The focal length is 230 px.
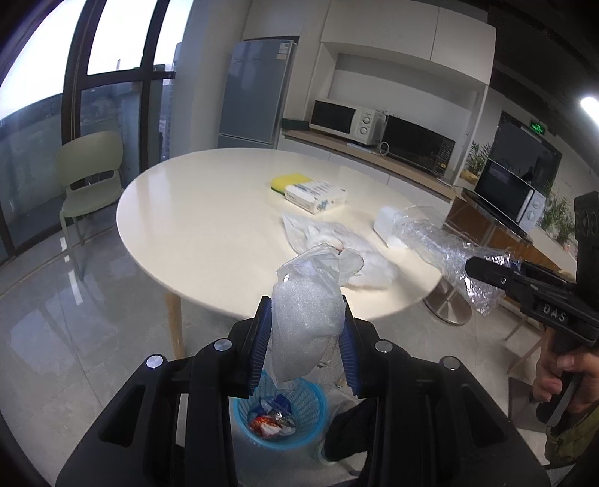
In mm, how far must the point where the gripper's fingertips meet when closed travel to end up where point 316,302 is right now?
21

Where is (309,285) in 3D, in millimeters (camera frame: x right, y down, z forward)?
(4, 20, 118)

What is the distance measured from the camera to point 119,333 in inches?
27.54

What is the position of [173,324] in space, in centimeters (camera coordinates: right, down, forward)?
(-37.1, 22.4, 56.2)

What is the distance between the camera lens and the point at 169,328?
80.6 centimetres

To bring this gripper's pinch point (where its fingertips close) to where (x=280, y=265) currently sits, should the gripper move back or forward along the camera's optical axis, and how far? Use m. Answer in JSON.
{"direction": "forward", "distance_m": 0.133}

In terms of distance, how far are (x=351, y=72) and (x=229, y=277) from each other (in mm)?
1711

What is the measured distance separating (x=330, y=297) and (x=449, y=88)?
5.531 ft

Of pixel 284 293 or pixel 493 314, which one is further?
pixel 493 314

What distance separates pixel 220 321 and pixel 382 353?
961mm

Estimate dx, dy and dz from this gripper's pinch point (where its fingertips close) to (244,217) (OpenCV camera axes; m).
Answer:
(-0.087, -0.079, 0.208)

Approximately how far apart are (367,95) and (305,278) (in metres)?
1.676

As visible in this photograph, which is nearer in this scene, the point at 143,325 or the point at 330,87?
the point at 143,325

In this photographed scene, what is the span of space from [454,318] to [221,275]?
4.649 ft

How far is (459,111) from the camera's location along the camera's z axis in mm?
1046

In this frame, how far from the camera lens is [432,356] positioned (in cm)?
93.0

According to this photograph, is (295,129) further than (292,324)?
Yes

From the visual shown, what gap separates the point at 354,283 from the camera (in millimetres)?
243

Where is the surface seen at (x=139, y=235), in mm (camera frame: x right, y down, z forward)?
(-217, -16, 251)

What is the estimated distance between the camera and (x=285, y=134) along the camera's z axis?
128.6 centimetres

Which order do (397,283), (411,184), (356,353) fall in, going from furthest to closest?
1. (411,184)
2. (397,283)
3. (356,353)

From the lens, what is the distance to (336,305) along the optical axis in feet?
0.365

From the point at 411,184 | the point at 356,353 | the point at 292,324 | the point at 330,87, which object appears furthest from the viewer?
the point at 330,87

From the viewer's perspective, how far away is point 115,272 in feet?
3.105

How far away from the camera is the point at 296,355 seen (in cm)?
11.0

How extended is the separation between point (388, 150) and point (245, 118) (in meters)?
0.904

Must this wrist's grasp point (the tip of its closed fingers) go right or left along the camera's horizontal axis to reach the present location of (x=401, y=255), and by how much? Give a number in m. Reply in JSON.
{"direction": "right", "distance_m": 0.149}
